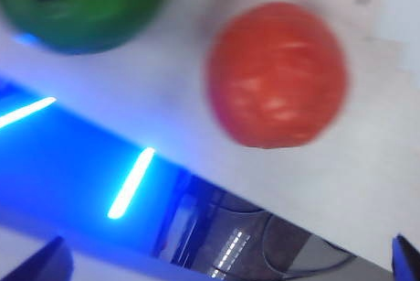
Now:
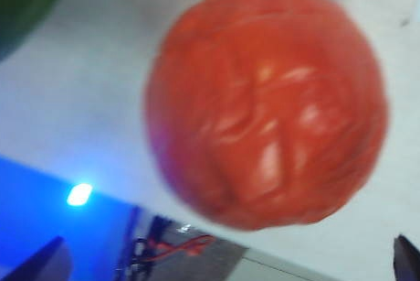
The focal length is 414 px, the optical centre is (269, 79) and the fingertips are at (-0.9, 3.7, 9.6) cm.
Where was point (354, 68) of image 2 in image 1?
[325, 44]
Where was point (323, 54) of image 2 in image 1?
[307, 36]
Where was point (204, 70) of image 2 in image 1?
[241, 44]
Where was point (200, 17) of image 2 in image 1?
[241, 20]
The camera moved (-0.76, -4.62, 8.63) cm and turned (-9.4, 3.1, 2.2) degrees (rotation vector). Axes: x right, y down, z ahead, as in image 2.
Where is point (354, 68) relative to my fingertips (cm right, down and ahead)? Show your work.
Match in image 1: (325, 44)
Lens distortion: small
Without the rotation = (325, 44) rotated by (9.4, -3.1, -2.2) degrees = (301, -27)
Disparity in y = -27 − 68 = -95 px
Pixels from centre = -27 − 79 = -106 px
Depth = (focal length × move down − pixels from centre × move ahead) ÷ disparity = (414 × (-4.62) − (-106) × 8.63) ÷ (-95) = (-1912.68 − (-914.78)) ÷ (-95) = -997.9 ÷ (-95) = 10.5 cm
Right of the camera = (x − centre x) × depth ÷ focal length = (354 − 269) × 10.5 ÷ 414 = 2.2 cm
Down from the camera = (y − centre y) × depth ÷ focal length = (68 − 79) × 10.5 ÷ 414 = -0.3 cm
From the fingertips = (right, down, depth) − fingertips = (2.2, -0.3, 10.5) − (-0.9, 3.7, 9.6) = (3.1, -4.0, 0.9) cm
If I closed now, would that point be between the fingertips? no
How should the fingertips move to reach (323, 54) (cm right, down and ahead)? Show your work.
Match in image 1: (307, 36)
Lens distortion: small
Without the rotation = (307, 36) rotated by (9.4, -3.1, -2.2) degrees = (282, -35)
Disparity in y = -35 − 54 = -89 px
Pixels from centre = -35 − 79 = -114 px
Depth = (focal length × move down − pixels from centre × move ahead) ÷ disparity = (414 × (-4.62) − (-114) × 8.63) ÷ (-89) = (-1912.68 − (-983.82)) ÷ (-89) = -928.86 ÷ (-89) = 10.4 cm
Right of the camera = (x − centre x) × depth ÷ focal length = (323 − 269) × 10.4 ÷ 414 = 1.4 cm
Down from the camera = (y − centre y) × depth ÷ focal length = (54 − 79) × 10.4 ÷ 414 = -0.6 cm
From the fingertips = (right, down, depth) − fingertips = (1.4, -0.6, 10.4) − (-0.9, 3.7, 9.6) = (2.3, -4.3, 0.8) cm
If I closed now, would that point be between the fingertips? no
